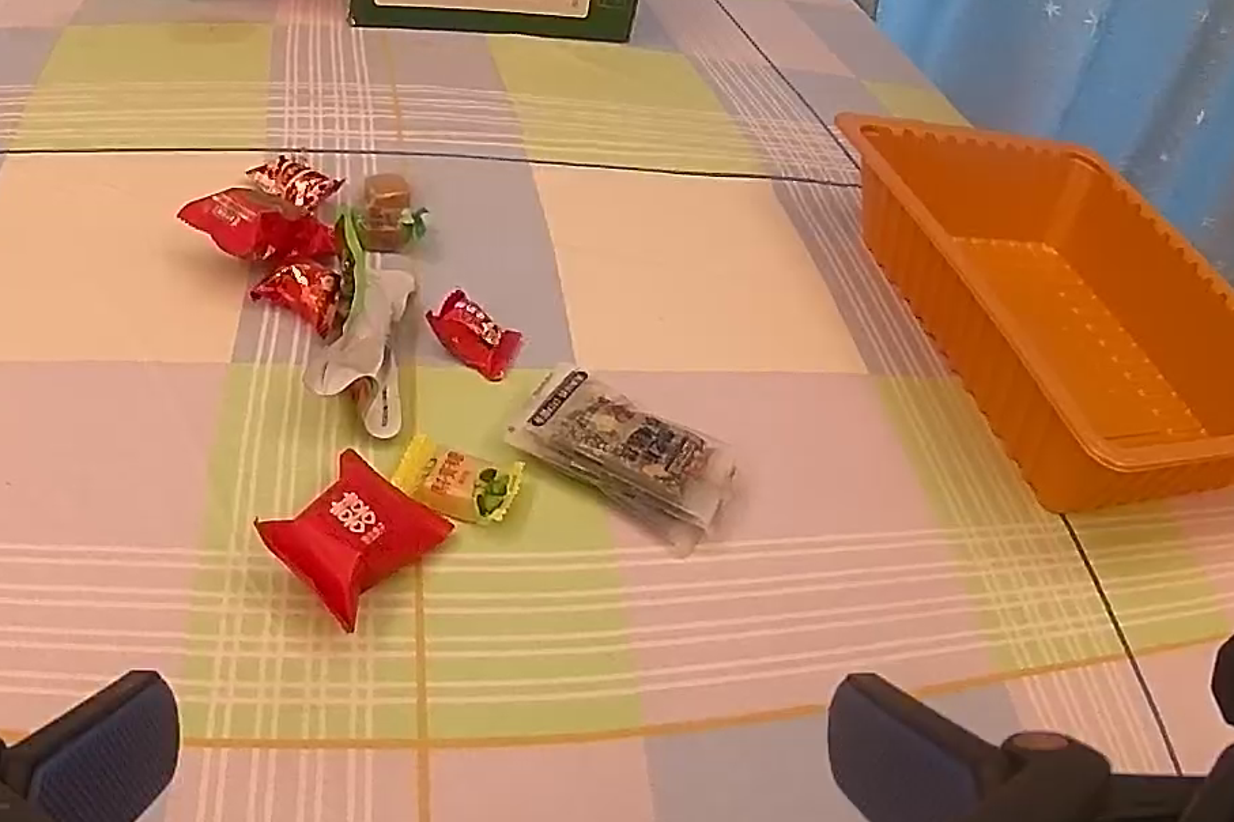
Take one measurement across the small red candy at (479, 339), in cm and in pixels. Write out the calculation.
Physical size: about 3.9 cm
Edge pixels: (437, 309), (510, 361)
Size in the image = sqrt((510 - 437)^2 + (361 - 309)^2) = 90 px
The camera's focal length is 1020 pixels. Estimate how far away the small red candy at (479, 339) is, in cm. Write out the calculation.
Distance = focal length * physical size / size in the image = 1020 * 3.9 / 90 = 44.2 cm
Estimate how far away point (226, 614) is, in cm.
33.1
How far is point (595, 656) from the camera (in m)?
0.341
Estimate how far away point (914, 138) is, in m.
0.539
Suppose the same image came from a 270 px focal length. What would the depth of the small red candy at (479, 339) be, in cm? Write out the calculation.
Distance = focal length * physical size / size in the image = 270 * 3.9 / 90 = 11.7 cm
